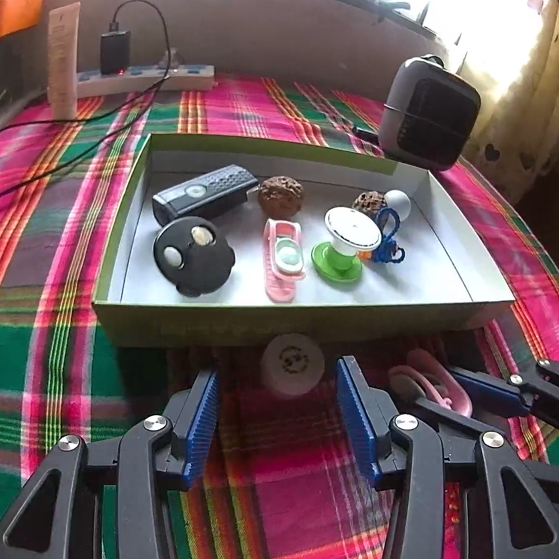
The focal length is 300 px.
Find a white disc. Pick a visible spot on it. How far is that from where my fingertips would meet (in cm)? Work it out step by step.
Where the fingertips would meet: at (278, 365), depth: about 13.1 cm
White disc: at (293, 364), depth: about 12.4 cm
Ahead = object depth - fingertip depth = 12.4 - 13.1 = -0.7 cm
Right of the fingertips: about 0.6 cm
Down from the fingertips: about -0.2 cm
Total distance = sqrt(ahead^2 + right^2 + down^2) = sqrt((-0.7)^2 + 0.6^2 + (-0.2)^2) = 0.9 cm
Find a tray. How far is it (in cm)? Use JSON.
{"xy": [279, 319], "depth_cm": 12.4}
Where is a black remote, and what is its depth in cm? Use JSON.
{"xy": [203, 194], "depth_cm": 16.6}
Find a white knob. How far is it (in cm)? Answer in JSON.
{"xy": [398, 201], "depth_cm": 21.5}
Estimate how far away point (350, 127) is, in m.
0.364
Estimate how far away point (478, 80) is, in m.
0.492
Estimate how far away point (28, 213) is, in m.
0.160
